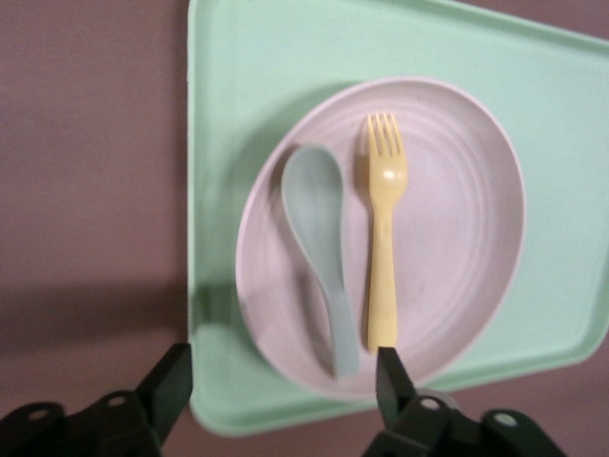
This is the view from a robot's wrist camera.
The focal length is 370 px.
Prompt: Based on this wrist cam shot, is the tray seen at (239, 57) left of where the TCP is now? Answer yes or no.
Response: Yes.

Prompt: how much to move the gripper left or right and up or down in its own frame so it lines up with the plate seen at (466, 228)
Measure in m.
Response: It's 0.122 m to the right and 0.056 m up in the gripper's frame.

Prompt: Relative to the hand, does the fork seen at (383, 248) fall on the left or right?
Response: Looks like right.

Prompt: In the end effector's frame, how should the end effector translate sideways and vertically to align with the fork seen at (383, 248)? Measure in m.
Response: In the end effector's frame, pointing the fingers straight at the fork seen at (383, 248) calls for a shift of 0.056 m to the right and 0.047 m up.

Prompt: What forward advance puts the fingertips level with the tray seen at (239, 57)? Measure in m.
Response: Close to 0.037 m.

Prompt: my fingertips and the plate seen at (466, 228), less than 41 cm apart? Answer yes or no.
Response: Yes.

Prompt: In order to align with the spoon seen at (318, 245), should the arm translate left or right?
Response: The spoon seen at (318, 245)? right.

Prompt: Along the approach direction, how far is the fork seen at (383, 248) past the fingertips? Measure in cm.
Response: 6.6 cm or so.

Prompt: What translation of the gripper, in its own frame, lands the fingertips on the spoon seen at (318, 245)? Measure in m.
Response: The TCP reaches the spoon seen at (318, 245) after a tool-frame translation of 0.016 m to the right, 0.051 m up and 0.046 m forward.

